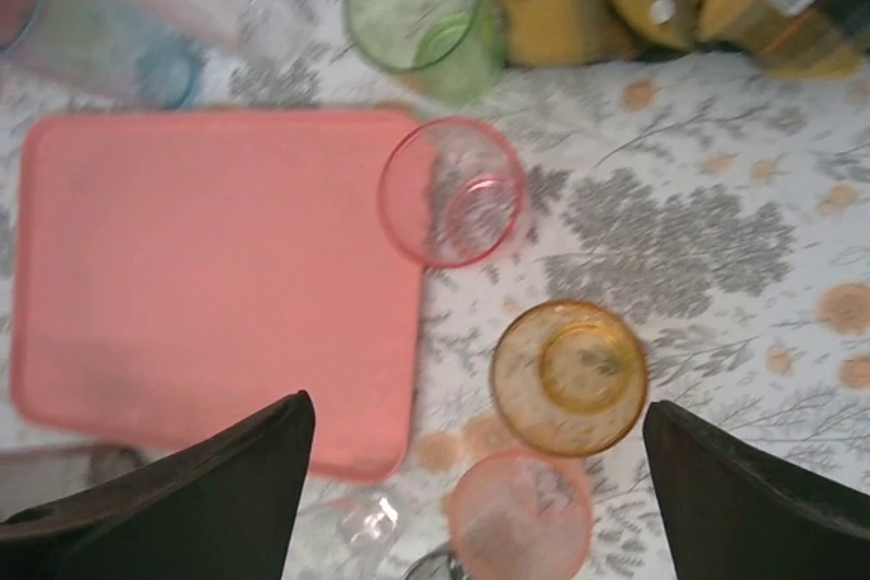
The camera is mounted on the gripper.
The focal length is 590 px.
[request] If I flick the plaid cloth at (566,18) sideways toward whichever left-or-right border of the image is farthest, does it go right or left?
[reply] left
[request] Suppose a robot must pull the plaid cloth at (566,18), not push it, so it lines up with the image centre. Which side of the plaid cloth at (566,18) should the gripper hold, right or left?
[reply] left
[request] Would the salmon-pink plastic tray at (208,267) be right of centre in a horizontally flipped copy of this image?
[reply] yes
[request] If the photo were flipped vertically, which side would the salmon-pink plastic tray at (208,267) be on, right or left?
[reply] left
